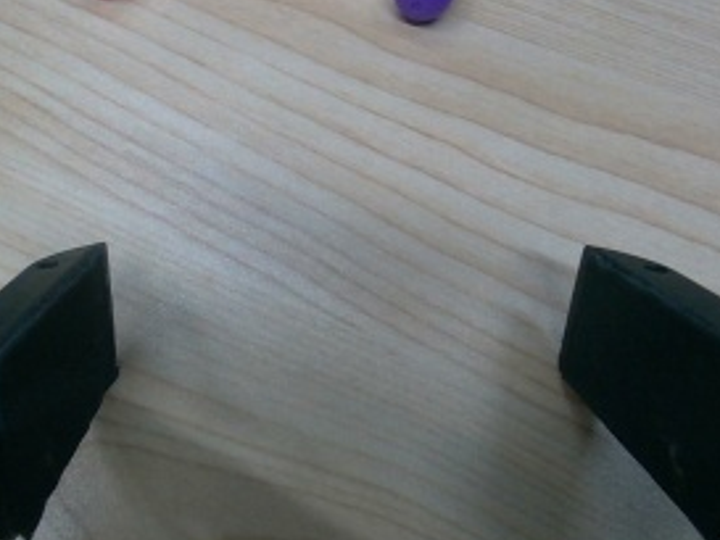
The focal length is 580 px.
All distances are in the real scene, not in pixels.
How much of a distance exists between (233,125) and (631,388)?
90mm

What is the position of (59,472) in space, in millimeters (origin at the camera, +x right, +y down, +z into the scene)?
(-38, 26, 68)

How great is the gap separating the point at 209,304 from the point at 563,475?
67mm

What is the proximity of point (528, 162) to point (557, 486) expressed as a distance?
0.212ft

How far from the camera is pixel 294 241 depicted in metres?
0.112

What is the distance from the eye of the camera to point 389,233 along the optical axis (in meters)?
0.115

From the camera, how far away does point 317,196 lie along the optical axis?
4.62 inches

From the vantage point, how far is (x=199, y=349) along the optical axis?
0.101 metres

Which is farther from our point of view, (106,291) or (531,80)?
(531,80)

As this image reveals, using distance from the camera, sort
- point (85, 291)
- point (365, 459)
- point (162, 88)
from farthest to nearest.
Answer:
point (162, 88), point (365, 459), point (85, 291)

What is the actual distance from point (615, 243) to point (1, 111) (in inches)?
5.28

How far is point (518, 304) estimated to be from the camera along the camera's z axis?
11.2 cm

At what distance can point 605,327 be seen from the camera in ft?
0.281

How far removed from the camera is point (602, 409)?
0.088 metres

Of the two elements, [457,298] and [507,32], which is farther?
[507,32]

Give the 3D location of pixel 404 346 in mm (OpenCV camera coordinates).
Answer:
(8, 14, 106)

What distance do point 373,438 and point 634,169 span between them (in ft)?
0.264

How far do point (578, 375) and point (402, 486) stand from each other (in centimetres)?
3.4

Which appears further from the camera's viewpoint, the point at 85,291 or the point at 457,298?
the point at 457,298

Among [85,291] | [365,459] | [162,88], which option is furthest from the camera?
[162,88]

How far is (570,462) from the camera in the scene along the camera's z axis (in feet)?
0.330

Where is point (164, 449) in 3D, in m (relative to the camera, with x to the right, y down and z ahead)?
(-0.033, 0.030, 0.093)

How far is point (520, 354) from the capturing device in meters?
0.108
